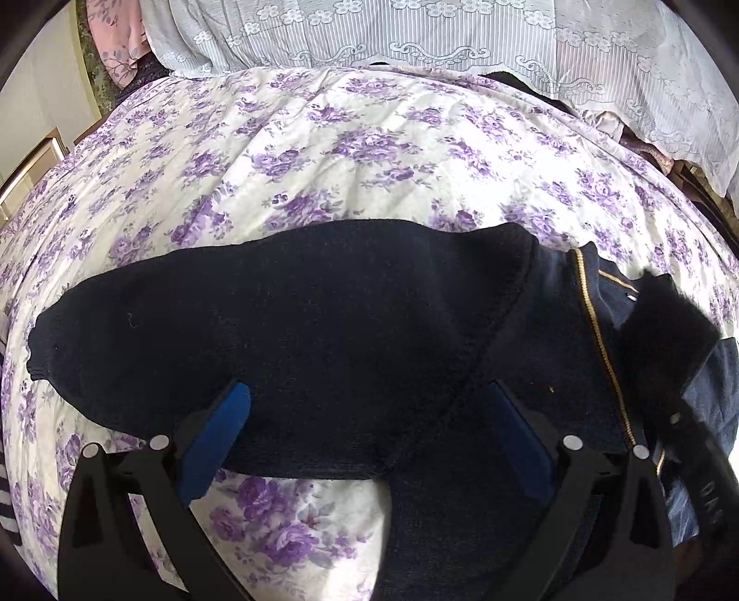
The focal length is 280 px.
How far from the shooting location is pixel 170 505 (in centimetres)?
4.0

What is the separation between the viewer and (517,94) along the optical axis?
289 mm

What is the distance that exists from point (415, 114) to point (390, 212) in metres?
0.165

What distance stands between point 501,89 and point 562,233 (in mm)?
282

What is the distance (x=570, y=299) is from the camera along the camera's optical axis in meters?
0.146

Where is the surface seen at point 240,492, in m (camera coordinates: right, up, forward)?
(-0.050, -0.076, 0.087)

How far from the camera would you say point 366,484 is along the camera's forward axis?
95 millimetres

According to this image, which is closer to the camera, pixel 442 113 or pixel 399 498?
pixel 399 498

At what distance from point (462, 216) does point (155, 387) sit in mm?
209

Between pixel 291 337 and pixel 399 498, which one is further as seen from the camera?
pixel 291 337

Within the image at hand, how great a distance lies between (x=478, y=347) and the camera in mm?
125

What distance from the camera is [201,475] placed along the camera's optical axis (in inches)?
2.48

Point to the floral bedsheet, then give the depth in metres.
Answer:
[370,153], 0.206 metres

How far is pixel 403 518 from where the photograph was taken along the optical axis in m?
0.087

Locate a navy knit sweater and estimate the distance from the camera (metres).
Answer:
[324, 324], 0.124 metres

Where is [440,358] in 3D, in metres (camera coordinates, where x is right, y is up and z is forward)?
(0.033, -0.025, 0.122)

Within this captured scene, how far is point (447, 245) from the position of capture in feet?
0.494

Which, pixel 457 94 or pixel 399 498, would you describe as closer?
pixel 399 498

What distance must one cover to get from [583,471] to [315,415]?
0.097 meters
